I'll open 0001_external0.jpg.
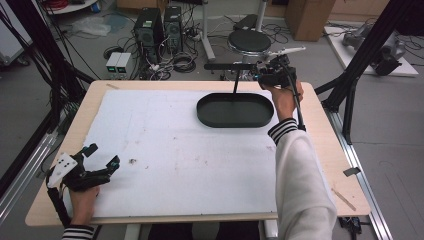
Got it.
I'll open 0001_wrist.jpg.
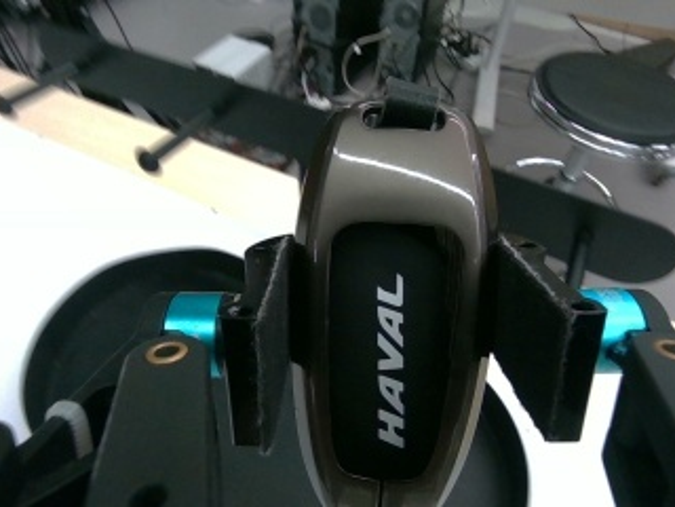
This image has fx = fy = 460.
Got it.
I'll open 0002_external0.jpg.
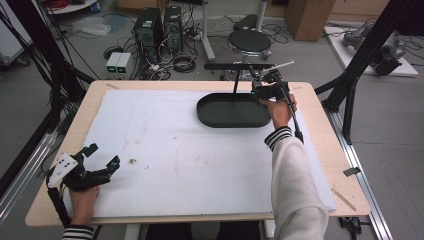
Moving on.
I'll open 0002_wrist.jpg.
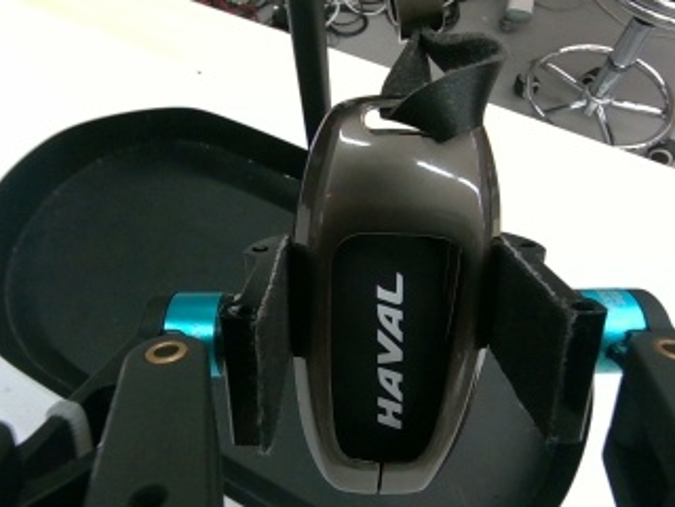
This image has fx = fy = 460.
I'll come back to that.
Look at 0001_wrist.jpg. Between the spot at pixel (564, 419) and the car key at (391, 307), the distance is 3.3 cm.
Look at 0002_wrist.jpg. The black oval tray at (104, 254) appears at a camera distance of 24.5 cm.
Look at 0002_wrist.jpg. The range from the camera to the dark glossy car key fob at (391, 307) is 8.4 cm.
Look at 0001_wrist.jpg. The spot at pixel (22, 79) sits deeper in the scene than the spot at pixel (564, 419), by 45.8 cm.
